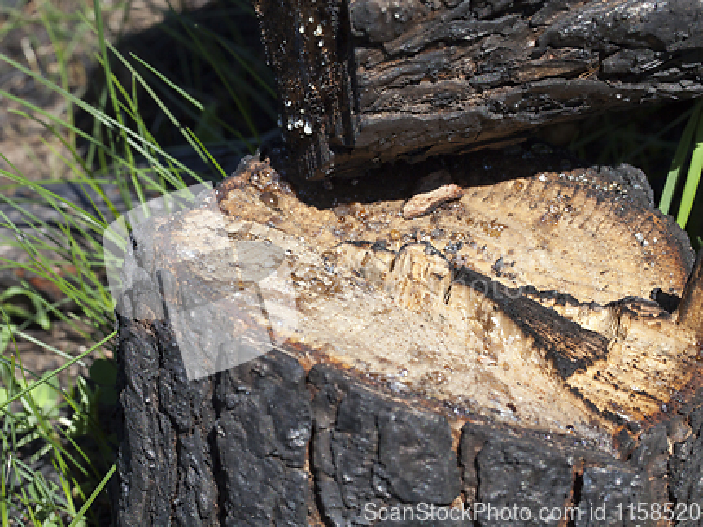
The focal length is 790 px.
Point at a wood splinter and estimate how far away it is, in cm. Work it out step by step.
Location: (432, 194)
Endpoints: (401, 213), (453, 181)
Apparent size = sqrt((453 - 401)**2 + (213 - 181)**2) = 61 px
Real size ~ 3.5 cm
Depth = focal length * real size / apparent size = 790 * 3.5 / 61 = 45.3 cm
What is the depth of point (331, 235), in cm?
43.9
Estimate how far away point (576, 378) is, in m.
0.371
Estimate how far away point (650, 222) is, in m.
0.435
